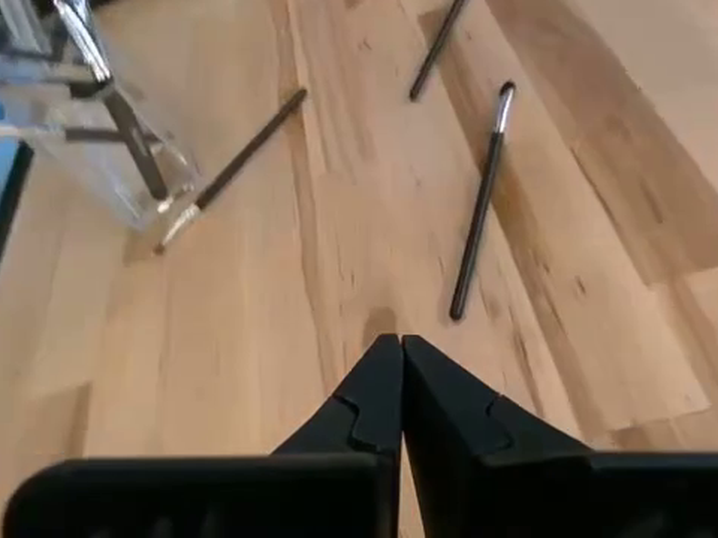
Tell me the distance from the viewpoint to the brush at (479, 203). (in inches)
Approx. 9.1 in.
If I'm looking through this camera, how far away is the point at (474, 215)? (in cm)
Approx. 22.9 cm.
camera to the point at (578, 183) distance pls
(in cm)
Approx. 22.3 cm.
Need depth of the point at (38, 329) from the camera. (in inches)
Approx. 11.1 in.
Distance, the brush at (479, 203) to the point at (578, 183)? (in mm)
Approx. 46 mm.
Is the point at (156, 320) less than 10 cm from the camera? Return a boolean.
False
